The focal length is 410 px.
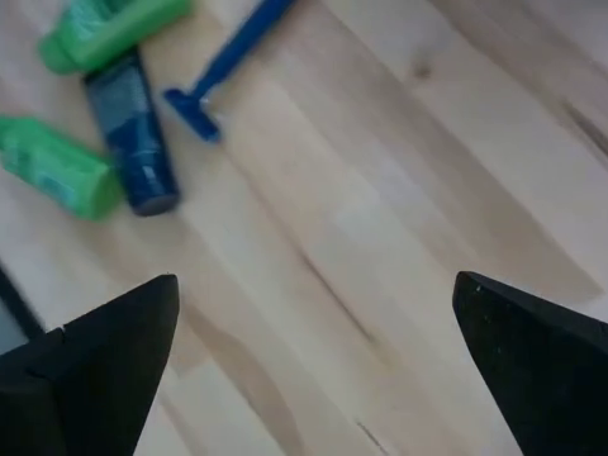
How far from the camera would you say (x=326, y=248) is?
21.5 centimetres

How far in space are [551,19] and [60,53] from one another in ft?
0.821

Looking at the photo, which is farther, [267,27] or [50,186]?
[50,186]

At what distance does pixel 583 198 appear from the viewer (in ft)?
0.589

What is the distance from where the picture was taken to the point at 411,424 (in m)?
0.210

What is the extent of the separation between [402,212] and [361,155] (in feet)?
0.112

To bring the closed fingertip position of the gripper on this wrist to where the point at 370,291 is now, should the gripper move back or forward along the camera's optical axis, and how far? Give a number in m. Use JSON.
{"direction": "forward", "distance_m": 0.100}

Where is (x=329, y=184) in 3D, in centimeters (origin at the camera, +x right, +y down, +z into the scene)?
(1.3, -2.2, 21.1)

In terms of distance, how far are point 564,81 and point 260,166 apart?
5.66 inches

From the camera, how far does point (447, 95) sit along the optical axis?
0.192 meters

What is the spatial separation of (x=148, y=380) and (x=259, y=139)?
0.156 meters

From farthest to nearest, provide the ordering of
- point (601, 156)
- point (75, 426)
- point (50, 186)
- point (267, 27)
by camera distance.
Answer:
point (50, 186)
point (267, 27)
point (601, 156)
point (75, 426)

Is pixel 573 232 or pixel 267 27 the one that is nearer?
pixel 573 232

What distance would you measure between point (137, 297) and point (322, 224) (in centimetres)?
13.5

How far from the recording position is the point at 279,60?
21.3 cm

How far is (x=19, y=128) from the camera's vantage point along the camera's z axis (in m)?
0.240

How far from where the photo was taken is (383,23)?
0.646 feet

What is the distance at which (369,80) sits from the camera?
201mm

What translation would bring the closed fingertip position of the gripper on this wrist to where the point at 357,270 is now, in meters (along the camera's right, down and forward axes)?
(0.021, 0.003, 0.101)

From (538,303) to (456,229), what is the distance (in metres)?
0.108

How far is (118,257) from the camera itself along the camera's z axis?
0.254m

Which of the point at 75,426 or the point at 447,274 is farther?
the point at 447,274

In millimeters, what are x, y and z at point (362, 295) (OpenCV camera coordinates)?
(30, 34, 211)

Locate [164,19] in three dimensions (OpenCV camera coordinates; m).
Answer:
(-0.075, -0.112, 0.216)

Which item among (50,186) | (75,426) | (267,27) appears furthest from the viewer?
(50,186)

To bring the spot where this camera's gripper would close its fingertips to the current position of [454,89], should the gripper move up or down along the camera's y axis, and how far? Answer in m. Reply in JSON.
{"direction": "up", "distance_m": 0.081}

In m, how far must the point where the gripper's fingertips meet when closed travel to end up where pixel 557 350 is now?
0.052
